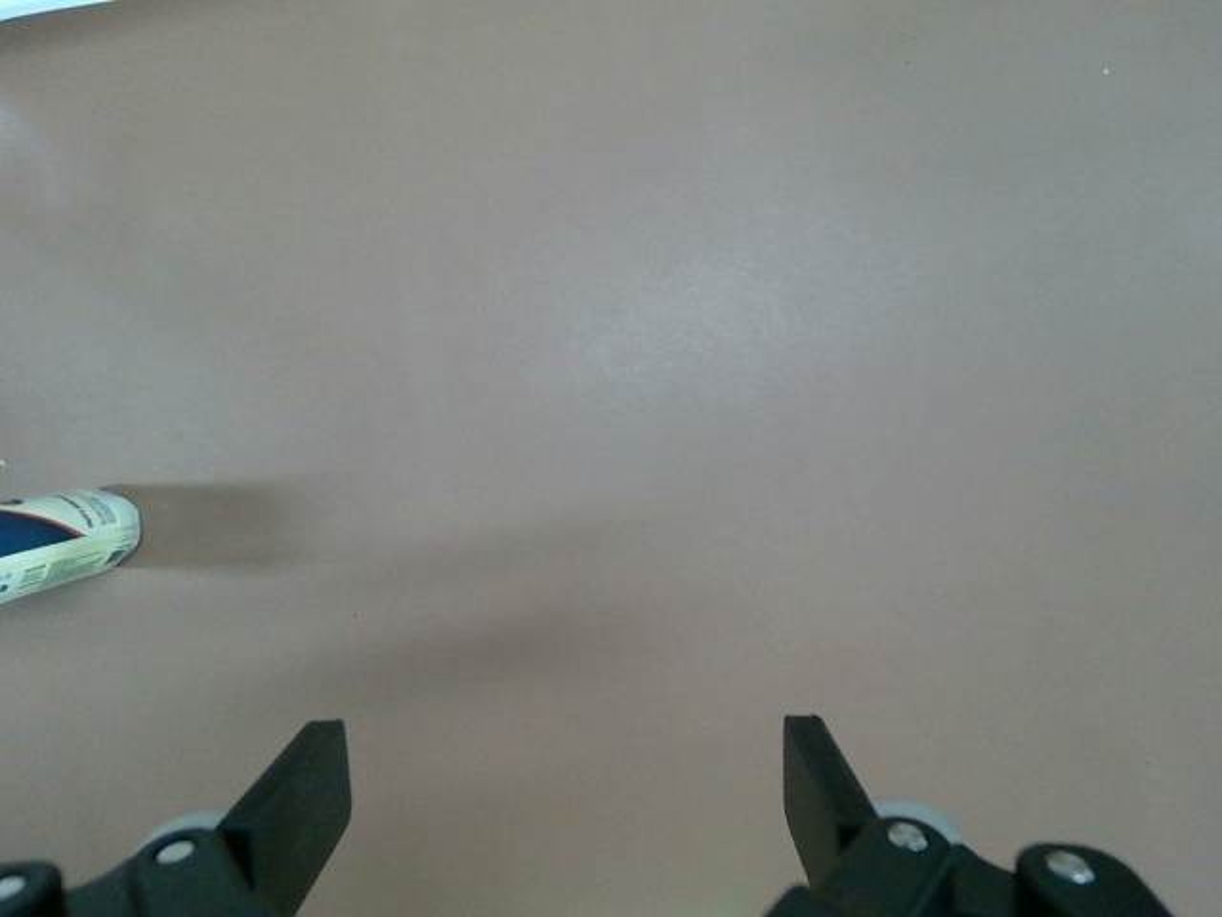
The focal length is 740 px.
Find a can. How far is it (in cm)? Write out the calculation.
Position in the image: (65, 535)
Edges: (60, 493), (72, 578)
Size in pixels = sqrt((72 - 60)**2 + (578 - 493)**2) = 86 px
Physical size ~ 7.0 cm
Distance from the camera = focal length * physical size / size in pixels = 740 * 7.0 / 86 = 60.2 cm
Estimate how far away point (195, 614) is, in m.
0.674
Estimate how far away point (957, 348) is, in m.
0.657
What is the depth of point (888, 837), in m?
0.108
